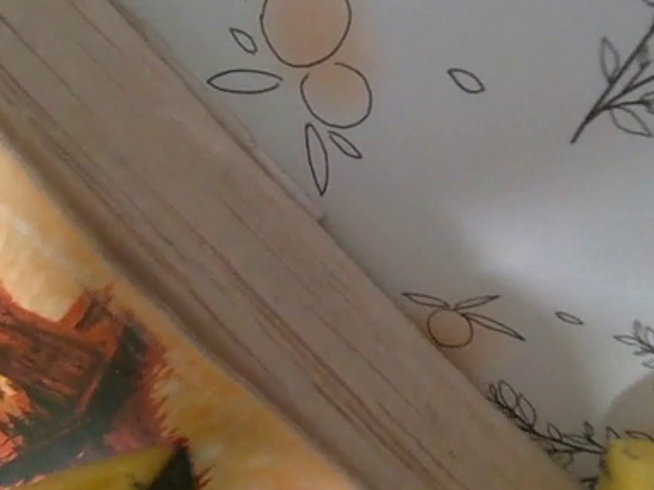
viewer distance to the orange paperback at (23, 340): 9.6 cm.
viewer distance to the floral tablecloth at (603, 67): 7.0 cm.
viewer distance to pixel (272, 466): 8.6 cm.
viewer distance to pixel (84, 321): 8.7 cm.
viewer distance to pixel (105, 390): 9.3 cm.
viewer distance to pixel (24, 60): 8.1 cm.
